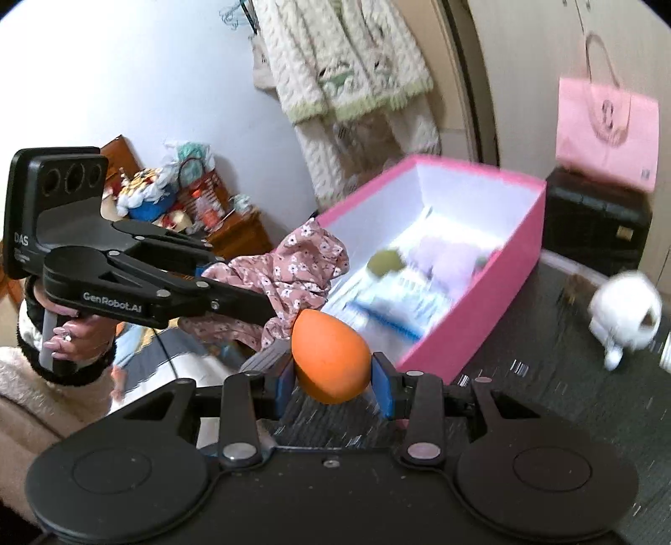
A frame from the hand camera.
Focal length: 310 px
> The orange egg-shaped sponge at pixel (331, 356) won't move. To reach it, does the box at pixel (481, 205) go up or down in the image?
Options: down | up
down
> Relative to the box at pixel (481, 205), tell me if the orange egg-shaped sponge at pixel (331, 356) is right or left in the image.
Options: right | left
left
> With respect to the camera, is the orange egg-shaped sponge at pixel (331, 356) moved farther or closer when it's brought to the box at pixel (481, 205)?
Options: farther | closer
farther
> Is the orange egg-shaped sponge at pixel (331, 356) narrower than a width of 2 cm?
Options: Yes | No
No
